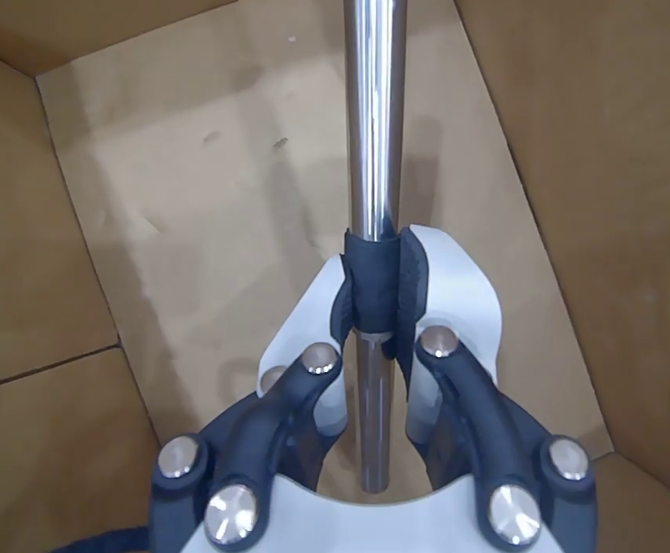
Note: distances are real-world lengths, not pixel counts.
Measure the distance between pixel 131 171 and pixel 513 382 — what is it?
0.705 feet

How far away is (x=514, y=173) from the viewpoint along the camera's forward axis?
0.578 feet

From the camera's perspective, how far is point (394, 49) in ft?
0.27

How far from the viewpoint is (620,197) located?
119mm

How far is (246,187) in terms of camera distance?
0.19 meters

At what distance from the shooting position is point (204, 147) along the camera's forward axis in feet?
0.62

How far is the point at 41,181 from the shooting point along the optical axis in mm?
180

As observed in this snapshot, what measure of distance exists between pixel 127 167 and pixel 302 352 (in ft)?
0.51

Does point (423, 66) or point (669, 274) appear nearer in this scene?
point (669, 274)

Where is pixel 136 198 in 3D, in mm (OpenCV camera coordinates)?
(-96, -36, 195)

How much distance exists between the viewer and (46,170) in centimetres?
18.6

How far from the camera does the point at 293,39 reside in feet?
0.60

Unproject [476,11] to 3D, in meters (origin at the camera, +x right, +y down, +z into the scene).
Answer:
(0.065, -0.123, 0.158)

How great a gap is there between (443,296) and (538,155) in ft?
0.35

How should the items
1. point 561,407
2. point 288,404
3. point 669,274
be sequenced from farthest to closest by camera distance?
point 561,407
point 669,274
point 288,404

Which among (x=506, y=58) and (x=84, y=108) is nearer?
(x=506, y=58)

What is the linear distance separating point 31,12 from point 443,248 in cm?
18.0

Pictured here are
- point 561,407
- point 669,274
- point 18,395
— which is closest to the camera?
point 669,274

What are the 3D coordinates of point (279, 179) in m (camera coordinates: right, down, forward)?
(-0.028, -0.045, 0.188)

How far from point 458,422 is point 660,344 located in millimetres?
110

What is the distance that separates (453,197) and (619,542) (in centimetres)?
16.8

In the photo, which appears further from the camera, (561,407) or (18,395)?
(561,407)

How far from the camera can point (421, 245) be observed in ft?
0.34
